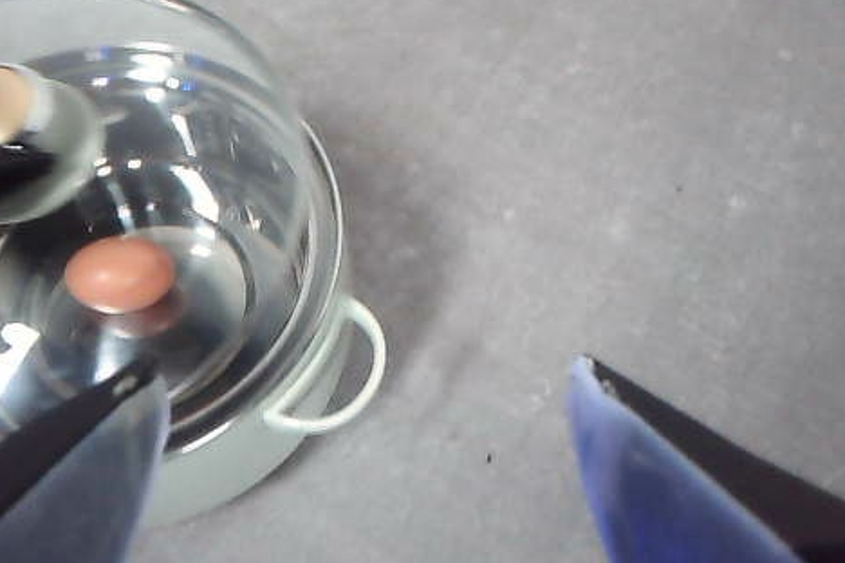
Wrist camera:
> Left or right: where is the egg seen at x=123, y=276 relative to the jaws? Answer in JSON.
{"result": "left"}
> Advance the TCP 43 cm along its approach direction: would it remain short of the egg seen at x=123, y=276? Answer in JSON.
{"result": false}
